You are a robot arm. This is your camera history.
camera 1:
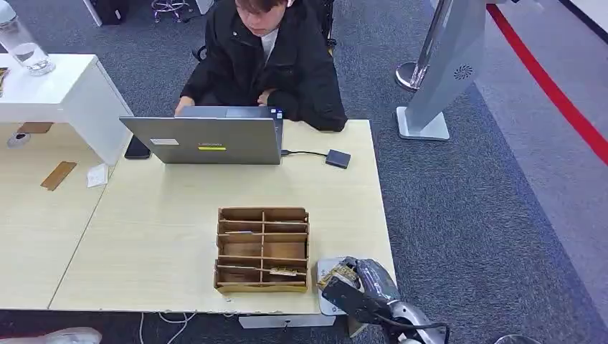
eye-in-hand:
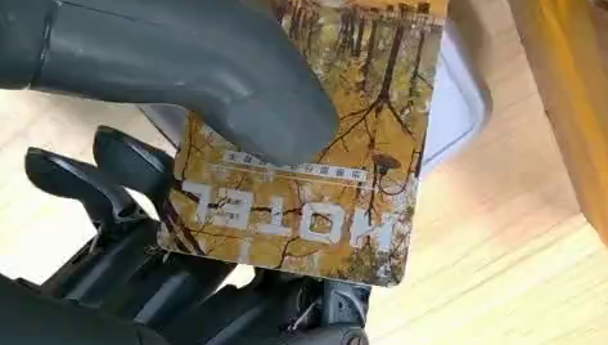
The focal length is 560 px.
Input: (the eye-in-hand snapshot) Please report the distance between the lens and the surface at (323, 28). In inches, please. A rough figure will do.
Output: The camera depth at the surface at (323, 28) is 5 inches.
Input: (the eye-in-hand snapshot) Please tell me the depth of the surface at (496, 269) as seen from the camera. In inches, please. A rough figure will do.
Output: The distance between the lens and the surface at (496, 269) is 10 inches.
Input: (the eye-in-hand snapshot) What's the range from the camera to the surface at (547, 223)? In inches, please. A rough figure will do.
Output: From where the picture was taken, the surface at (547, 223) is about 10 inches away.
